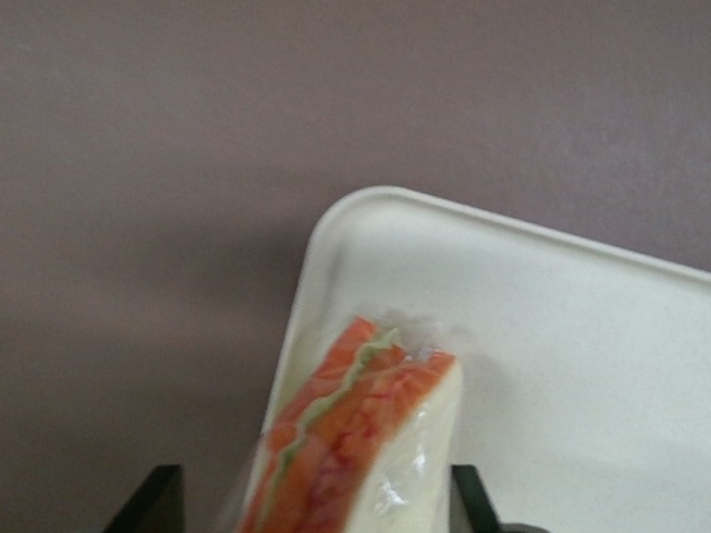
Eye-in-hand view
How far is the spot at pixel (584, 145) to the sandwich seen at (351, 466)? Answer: 6.2in.
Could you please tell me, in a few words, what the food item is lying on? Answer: On a cream-coloured tray
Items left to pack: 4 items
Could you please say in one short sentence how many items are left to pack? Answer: There are 4 items left to pack.
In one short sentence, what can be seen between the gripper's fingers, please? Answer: A sandwich in clear plastic wrap is between the gripper's fingers.
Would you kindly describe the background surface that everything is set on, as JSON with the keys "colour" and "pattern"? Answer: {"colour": "greyish brown", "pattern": "plain"}
